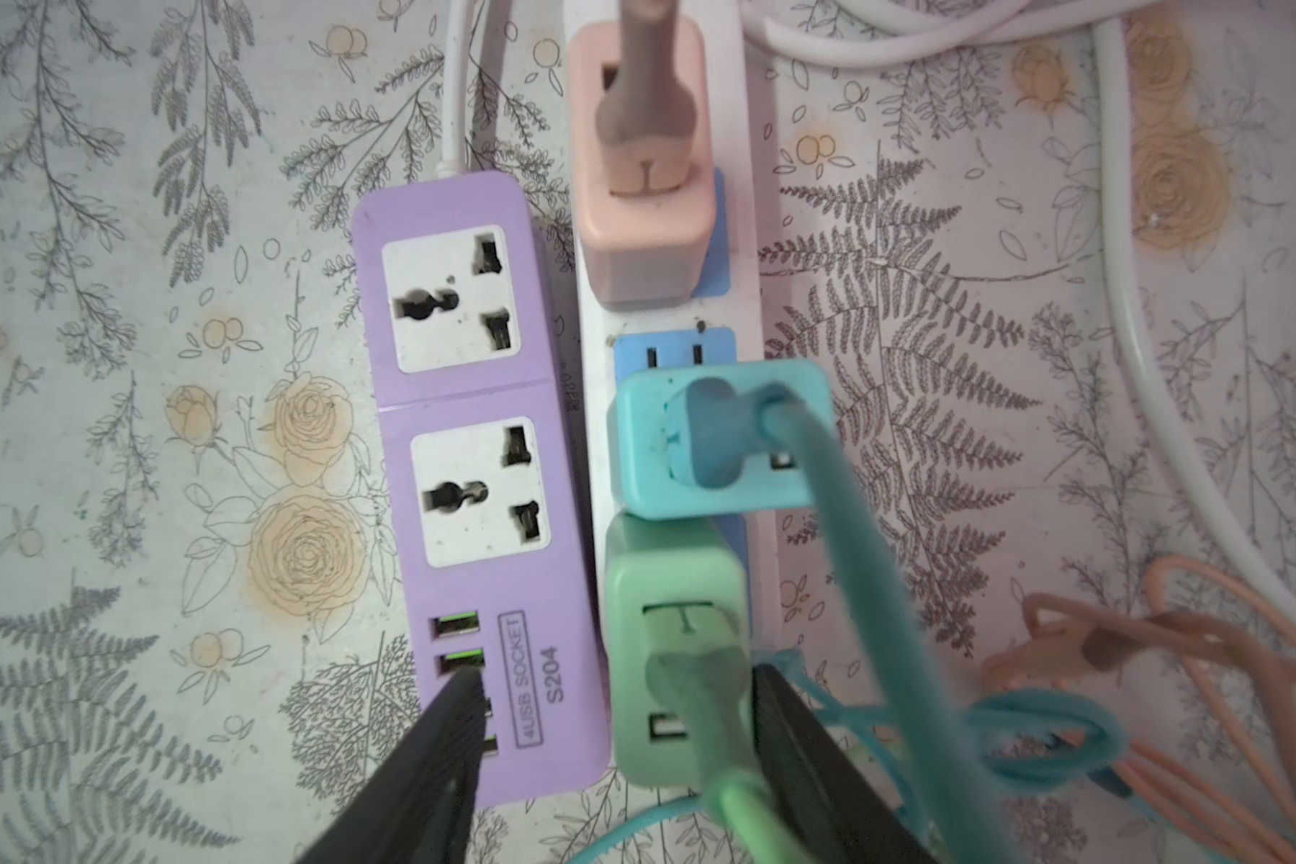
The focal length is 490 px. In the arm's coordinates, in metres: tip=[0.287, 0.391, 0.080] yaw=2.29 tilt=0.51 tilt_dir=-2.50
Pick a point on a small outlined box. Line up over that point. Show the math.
Small outlined box: pixel (531, 677)
Where the gripper would land: (609, 697)
Error right in the image ~ -0.020 m
Error up in the image ~ -0.012 m, ignoring height (the point only appears above the landing spot because of the viewpoint)
Image right, in the arm's axes = (cos(yaw), sin(yaw)) = (cos(2.29), sin(2.29)) = (-0.659, 0.752)
Image up, in the arm's axes = (-sin(yaw), cos(yaw)) = (-0.752, -0.659)
Move = error right * image right + error up * image up = -0.020 * (-0.659, 0.752) + (-0.012) * (-0.752, -0.659) = (0.022, -0.007) m
New position = tip + move = (0.287, 0.391) + (0.022, -0.007) = (0.309, 0.384) m
Length of the move = sqrt(0.022**2 + (-0.007)**2) = 0.023 m
Lined up to begin with (within 0.02 m)? 0.023 >= 0.02, so no
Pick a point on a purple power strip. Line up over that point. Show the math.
Purple power strip: pixel (469, 479)
Where the gripper would land: (609, 697)
Error right in the image ~ -0.036 m
Error up in the image ~ 0.038 m
Image right, in the arm's axes = (cos(yaw), sin(yaw)) = (cos(2.29), sin(2.29)) = (-0.659, 0.752)
Image up, in the arm's axes = (-sin(yaw), cos(yaw)) = (-0.752, -0.659)
Move = error right * image right + error up * image up = -0.036 * (-0.659, 0.752) + 0.038 * (-0.752, -0.659) = (-0.005, -0.052) m
New position = tip + move = (0.287, 0.391) + (-0.005, -0.052) = (0.282, 0.339) m
Length of the move = sqrt((-0.005)**2 + (-0.052)**2) = 0.052 m
Lined up to begin with (within 0.02 m)? 0.052 >= 0.02, so no
